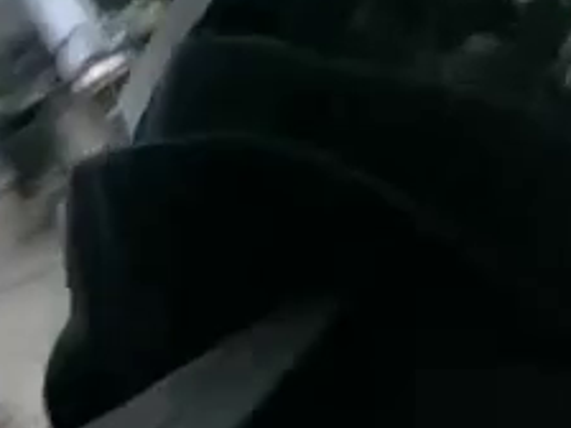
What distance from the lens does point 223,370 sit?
82mm

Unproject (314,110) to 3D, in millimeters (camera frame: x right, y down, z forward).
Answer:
(4, -12, 101)

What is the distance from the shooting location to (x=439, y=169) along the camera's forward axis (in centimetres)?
9.8

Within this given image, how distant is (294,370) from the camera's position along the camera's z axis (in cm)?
8.3

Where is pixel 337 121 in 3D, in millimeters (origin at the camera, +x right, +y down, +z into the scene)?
(7, -11, 100)

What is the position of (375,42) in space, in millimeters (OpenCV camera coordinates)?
(21, -39, 184)

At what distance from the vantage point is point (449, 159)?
0.323 feet

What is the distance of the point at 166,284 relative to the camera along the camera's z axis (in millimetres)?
101

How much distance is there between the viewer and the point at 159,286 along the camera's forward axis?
101mm

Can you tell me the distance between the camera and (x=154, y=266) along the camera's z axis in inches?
3.96

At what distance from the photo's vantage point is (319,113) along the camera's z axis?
10.1 cm

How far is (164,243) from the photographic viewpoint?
0.327 feet
